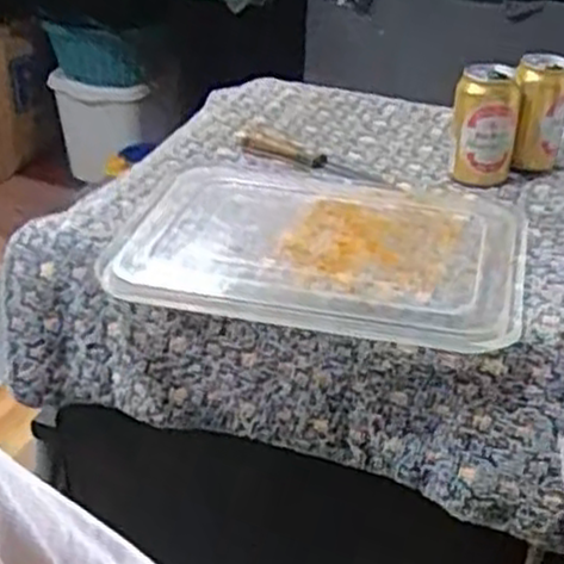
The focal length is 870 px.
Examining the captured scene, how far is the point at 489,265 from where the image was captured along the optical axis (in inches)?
30.89

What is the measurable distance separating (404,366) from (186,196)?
0.983 ft

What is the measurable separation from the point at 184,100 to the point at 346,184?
70.00 inches

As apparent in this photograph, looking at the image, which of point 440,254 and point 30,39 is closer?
point 440,254

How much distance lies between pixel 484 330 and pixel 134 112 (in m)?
2.22

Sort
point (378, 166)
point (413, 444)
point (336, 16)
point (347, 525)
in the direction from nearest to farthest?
1. point (413, 444)
2. point (378, 166)
3. point (347, 525)
4. point (336, 16)

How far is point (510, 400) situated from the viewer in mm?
692

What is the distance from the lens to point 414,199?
0.88 meters

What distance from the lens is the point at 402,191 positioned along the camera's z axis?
91.2 cm

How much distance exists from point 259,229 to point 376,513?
0.62 m

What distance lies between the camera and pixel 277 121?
1.10m

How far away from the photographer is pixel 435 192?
36.01 inches

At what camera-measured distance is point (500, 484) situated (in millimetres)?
709

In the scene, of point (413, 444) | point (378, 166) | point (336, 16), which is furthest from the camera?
point (336, 16)

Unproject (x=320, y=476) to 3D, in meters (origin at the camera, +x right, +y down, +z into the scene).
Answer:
(0.058, 0.295, 1.303)

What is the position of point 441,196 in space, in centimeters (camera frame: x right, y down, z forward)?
(16.6, -8.8, 90.6)

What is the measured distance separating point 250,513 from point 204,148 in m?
0.62

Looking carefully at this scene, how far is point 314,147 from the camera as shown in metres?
1.00

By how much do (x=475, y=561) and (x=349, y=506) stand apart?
0.20m

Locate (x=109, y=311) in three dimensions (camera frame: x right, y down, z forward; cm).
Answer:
(-16.0, 2.8, 81.8)

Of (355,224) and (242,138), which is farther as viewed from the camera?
(242,138)

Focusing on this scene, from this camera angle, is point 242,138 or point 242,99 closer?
point 242,138

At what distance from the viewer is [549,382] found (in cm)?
67.9
